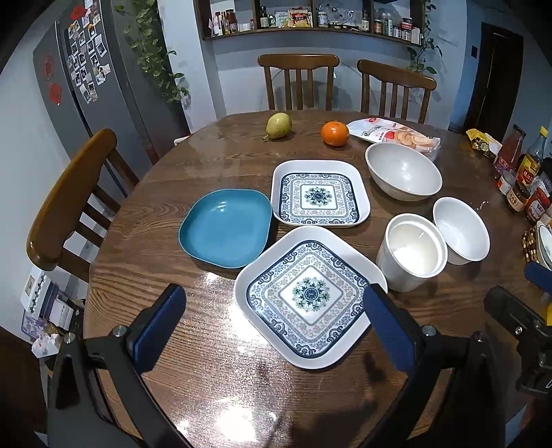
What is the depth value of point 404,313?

0.076 m

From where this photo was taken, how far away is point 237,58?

1.033 m

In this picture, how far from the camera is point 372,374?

0.168 m

